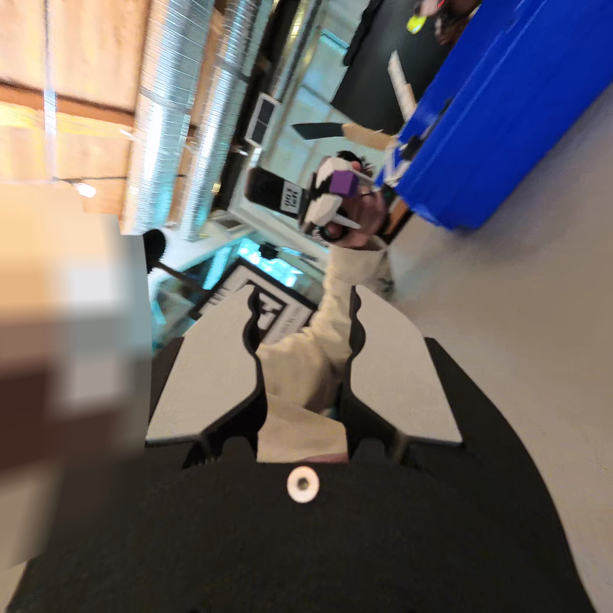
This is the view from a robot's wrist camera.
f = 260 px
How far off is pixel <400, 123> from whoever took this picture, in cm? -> Maybe 327.2 cm.
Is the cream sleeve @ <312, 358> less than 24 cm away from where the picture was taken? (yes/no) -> No.
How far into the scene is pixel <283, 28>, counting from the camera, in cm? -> It's 369.7 cm away.
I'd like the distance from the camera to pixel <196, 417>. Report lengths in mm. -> Around 65 mm.
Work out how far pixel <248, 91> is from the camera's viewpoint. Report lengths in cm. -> Approximately 397.7 cm.
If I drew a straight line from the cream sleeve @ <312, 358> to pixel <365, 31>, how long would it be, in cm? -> Around 406.5 cm, point to point.
